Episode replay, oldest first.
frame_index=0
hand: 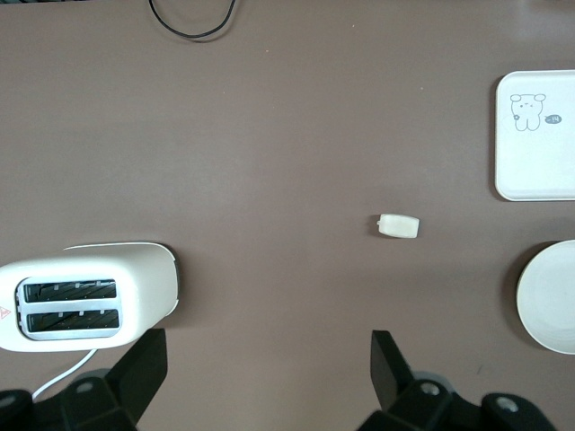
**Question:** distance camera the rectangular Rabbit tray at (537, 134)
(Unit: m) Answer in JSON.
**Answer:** {"value_m": 0.599}

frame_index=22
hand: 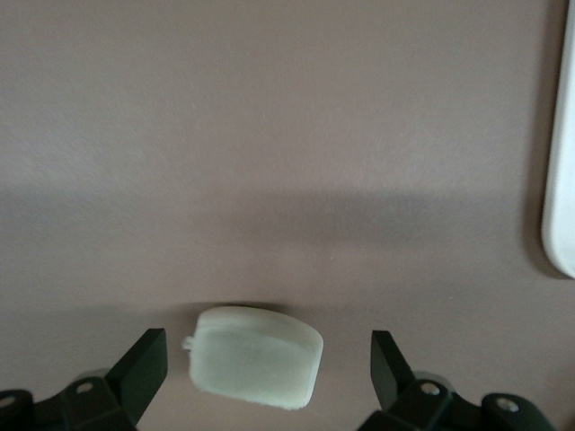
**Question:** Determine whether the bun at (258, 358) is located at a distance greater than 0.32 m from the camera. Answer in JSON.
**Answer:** {"value": false}

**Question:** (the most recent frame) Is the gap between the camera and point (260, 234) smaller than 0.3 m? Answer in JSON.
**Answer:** {"value": true}

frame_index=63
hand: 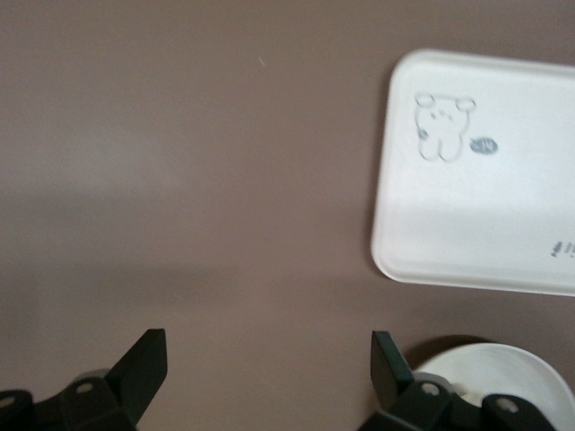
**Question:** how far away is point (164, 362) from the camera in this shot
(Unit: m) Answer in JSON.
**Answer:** {"value_m": 0.149}

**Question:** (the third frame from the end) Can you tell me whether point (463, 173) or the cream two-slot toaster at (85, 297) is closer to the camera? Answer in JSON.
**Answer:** {"value": "cream two-slot toaster at (85, 297)"}

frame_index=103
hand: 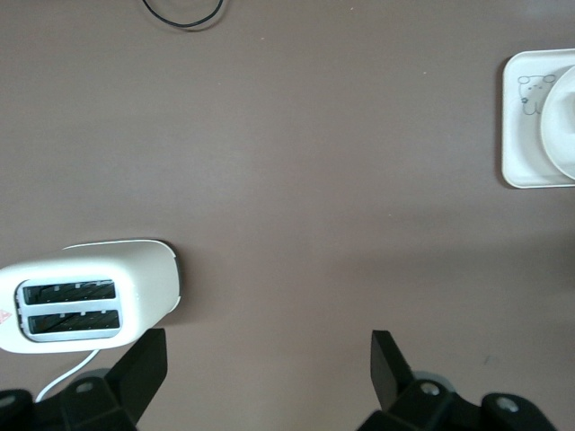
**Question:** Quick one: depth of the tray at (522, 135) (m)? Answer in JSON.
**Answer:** {"value_m": 0.578}

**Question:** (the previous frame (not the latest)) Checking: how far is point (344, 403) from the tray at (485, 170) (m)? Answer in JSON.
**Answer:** {"value_m": 0.277}

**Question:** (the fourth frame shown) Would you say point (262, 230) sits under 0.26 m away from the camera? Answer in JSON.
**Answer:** {"value": false}

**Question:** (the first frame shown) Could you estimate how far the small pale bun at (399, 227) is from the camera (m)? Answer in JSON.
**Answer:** {"value_m": 0.575}

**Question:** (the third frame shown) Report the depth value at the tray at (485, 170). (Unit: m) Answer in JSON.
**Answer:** {"value_m": 0.343}

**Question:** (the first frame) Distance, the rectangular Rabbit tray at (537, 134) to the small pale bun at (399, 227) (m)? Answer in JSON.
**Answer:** {"value_m": 0.296}

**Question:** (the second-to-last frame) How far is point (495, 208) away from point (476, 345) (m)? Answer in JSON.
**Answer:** {"value_m": 0.141}

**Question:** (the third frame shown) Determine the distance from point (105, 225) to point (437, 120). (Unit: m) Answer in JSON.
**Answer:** {"value_m": 0.338}

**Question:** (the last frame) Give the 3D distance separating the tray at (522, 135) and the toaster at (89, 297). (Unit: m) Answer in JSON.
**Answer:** {"value_m": 0.730}

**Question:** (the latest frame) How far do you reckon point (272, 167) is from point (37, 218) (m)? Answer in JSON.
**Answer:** {"value_m": 0.434}

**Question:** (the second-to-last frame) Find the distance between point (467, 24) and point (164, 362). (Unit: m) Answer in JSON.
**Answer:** {"value_m": 0.386}

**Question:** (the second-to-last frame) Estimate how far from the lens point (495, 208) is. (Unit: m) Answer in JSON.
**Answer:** {"value_m": 0.347}

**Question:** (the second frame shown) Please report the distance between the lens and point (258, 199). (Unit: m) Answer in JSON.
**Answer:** {"value_m": 0.194}

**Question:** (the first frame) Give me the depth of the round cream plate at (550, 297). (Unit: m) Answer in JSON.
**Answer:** {"value_m": 0.614}

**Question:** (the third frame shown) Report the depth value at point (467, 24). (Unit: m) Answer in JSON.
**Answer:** {"value_m": 0.335}

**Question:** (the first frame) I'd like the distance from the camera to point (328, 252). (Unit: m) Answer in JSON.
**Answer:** {"value_m": 0.619}

